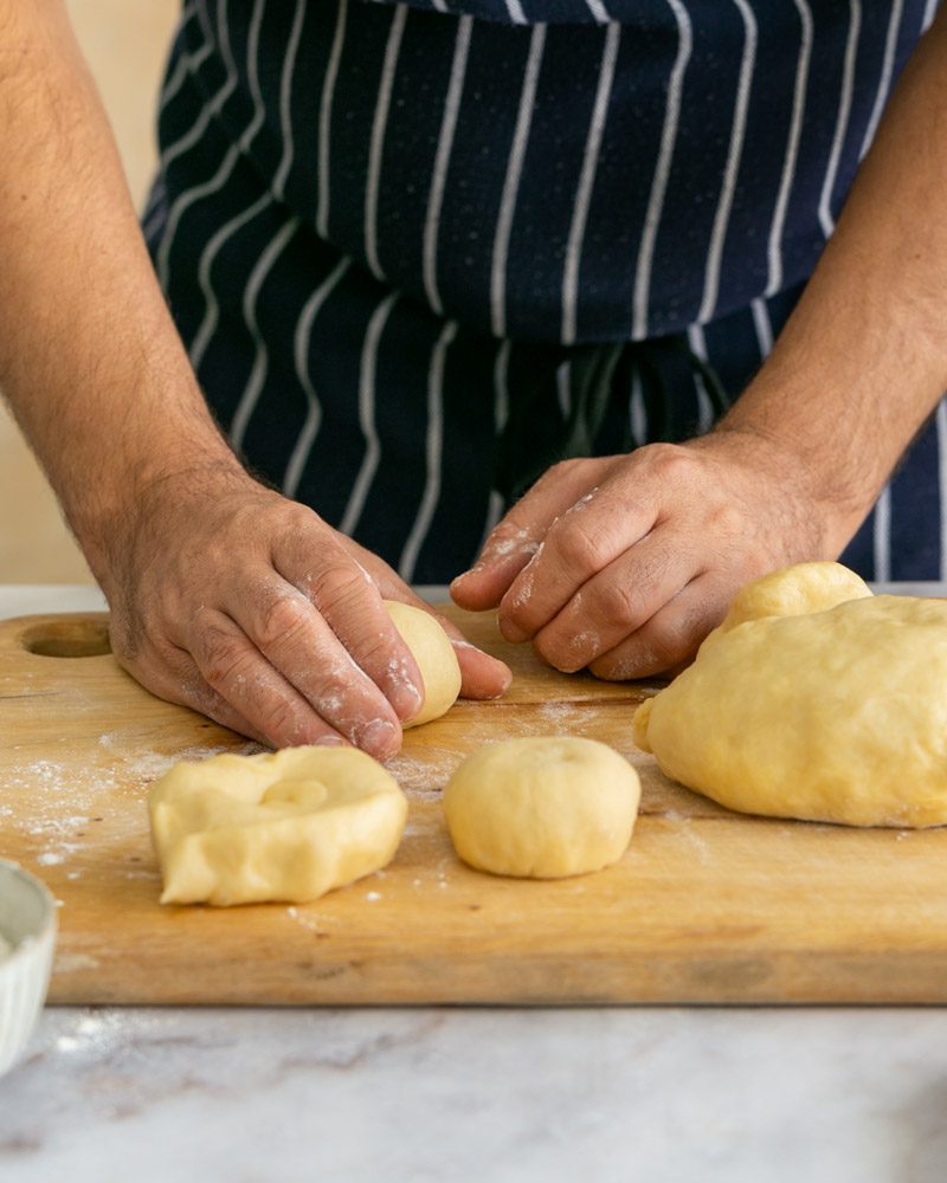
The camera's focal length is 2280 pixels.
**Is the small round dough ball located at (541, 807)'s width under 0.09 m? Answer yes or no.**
Yes

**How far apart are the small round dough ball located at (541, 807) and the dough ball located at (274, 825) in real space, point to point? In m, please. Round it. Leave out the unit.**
0.09

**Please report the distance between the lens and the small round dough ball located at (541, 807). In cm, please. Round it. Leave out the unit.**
74

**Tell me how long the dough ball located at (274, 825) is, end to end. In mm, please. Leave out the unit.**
81

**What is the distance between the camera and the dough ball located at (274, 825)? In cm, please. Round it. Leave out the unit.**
72

